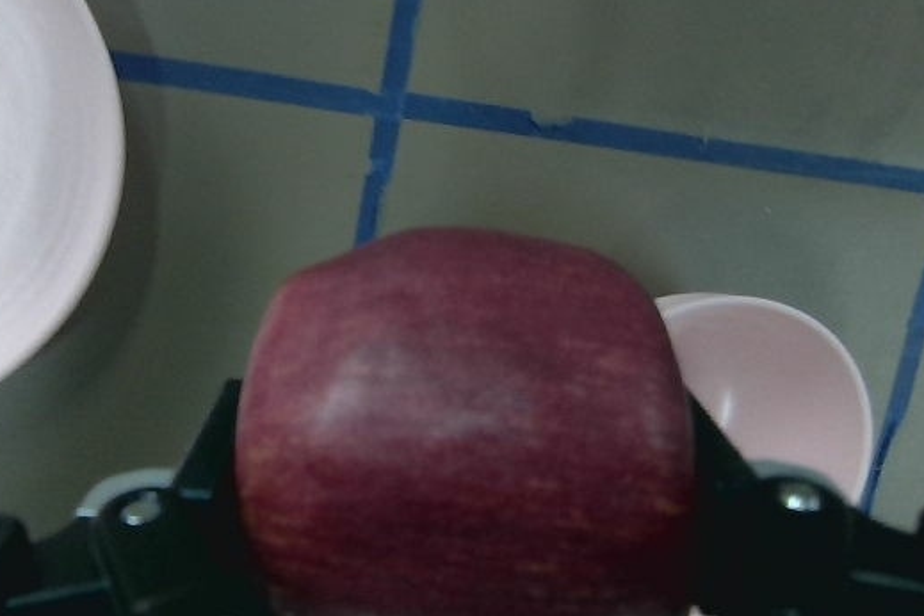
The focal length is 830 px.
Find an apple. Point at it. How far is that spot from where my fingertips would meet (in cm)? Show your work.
Where the fingertips would meet: at (446, 419), depth ~ 15.9 cm
Apple: at (465, 447), depth ~ 11.7 cm
Ahead = object depth - fingertip depth = 11.7 - 15.9 = -4.2 cm
Right of the fingertips ~ 0.0 cm
Down from the fingertips ~ -0.6 cm
Total distance = sqrt(ahead**2 + right**2 + down**2) = sqrt((-4.2)**2 + 0.0**2 + (-0.6)**2) = 4.2 cm
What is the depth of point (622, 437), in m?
0.119
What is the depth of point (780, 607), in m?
0.081
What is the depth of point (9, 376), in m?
0.301
